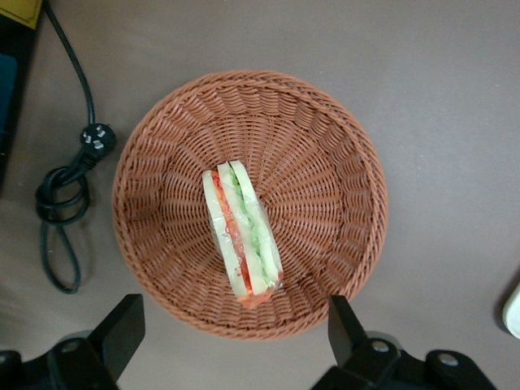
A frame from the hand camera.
After rotating the picture half a turn, is the plug at (97, 140) on the left or right of the sandwich at (241, 236)?
Right
Suppose the image is rotated 180 degrees. Which of the plug at (97, 140) or the sandwich at (241, 236) would end up nearer the bottom edge?
The plug
Placing a thin print of this photo face up on a lightbox and looking down, which side would the plug at (97, 140) appear on: left or right?
Left
